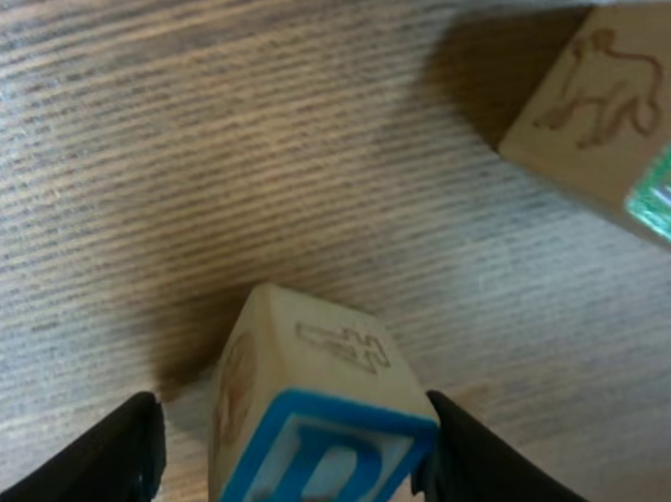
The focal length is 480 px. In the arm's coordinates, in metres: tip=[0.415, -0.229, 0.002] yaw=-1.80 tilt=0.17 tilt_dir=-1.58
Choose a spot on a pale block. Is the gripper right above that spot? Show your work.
Pale block: at (325, 429)
Spot straight below the gripper: (289, 416)
Error right in the image ≈ 0.003 m
Error up in the image ≈ 0.015 m, after correcting for the viewing angle (in raw pixels, the point is below the landing spot)
Image right, in the arm's axes = (cos(yaw), sin(yaw)) = (cos(-1.80), sin(-1.80)) = (-0.227, -0.974)
Image up, in the arm's axes = (-sin(yaw), cos(yaw)) = (0.974, -0.227)
Move = error right × image right + error up × image up = 0.003 × (-0.227, -0.974) + 0.015 × (0.974, -0.227) = (0.014, -0.006) m
Target = tip + move = (0.415, -0.229) + (0.014, -0.006) = (0.429, -0.235) m
Length of the move = √(0.014² + (-0.006)²) = 0.015 m
Lined up (within 0.02 m)? 0.015 < 0.02, so yes
